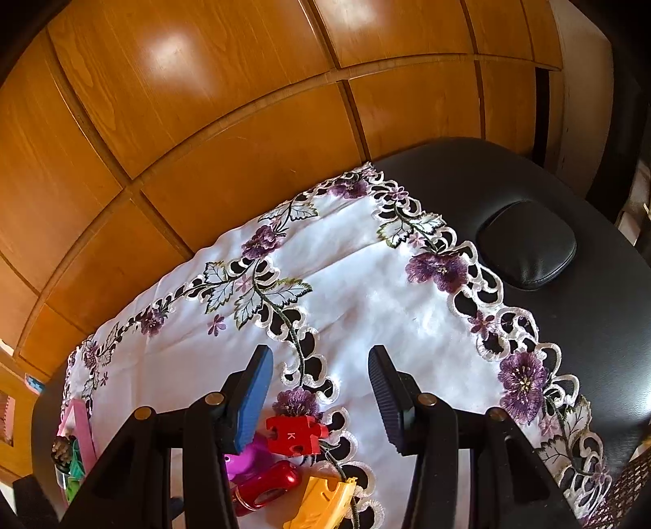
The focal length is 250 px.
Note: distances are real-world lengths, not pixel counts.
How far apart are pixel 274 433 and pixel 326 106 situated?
446mm

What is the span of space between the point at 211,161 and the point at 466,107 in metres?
0.561

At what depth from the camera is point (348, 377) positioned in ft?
0.629

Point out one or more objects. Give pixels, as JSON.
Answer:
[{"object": "black padded tabletop", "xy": [570, 325]}]

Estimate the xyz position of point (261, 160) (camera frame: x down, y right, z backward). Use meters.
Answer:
(-0.201, -0.095, -0.366)

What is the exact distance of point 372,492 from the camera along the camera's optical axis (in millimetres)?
129

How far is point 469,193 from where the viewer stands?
26.9cm

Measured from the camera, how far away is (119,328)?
0.338m

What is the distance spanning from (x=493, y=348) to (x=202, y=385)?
0.277m

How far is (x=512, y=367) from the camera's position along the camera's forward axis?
145 mm

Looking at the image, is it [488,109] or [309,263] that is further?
[488,109]

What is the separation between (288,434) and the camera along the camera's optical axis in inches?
6.35

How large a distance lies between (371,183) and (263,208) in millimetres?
198

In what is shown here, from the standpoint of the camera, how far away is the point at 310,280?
0.263m

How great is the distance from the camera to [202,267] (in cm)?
33.7

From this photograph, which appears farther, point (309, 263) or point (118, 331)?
point (118, 331)

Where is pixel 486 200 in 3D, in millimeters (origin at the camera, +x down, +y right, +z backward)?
(-107, 213, -255)

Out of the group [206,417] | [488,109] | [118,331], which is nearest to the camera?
[206,417]
